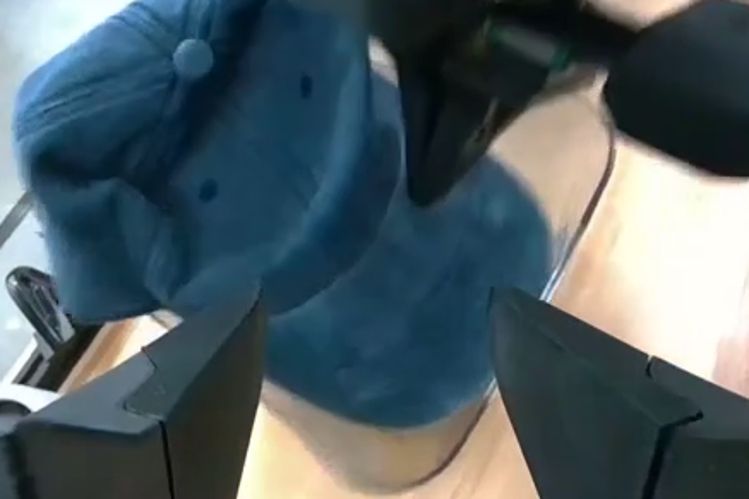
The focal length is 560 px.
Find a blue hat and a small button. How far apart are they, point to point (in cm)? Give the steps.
Blue hat: at (208, 124), depth ≈ 25.0 cm
Small button: at (192, 55), depth ≈ 23.3 cm
Gap across the image ≈ 2.6 cm
Depth gap = 25.0 − 23.3 = 1.7 cm
Straight-line distance = √(gap across the image² + depth gap²) = √(2.6² + 1.7²) = 3.1 cm
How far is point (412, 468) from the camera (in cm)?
28.0
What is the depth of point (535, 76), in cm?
17.3
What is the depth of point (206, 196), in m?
0.250
